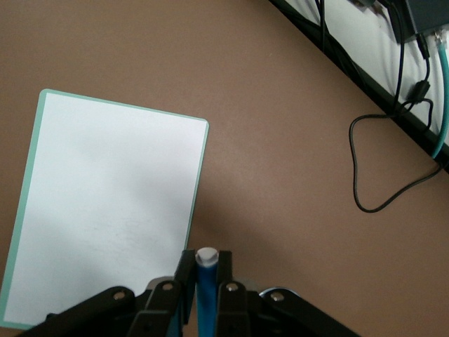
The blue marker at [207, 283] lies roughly 1.6 cm from the fingertips.
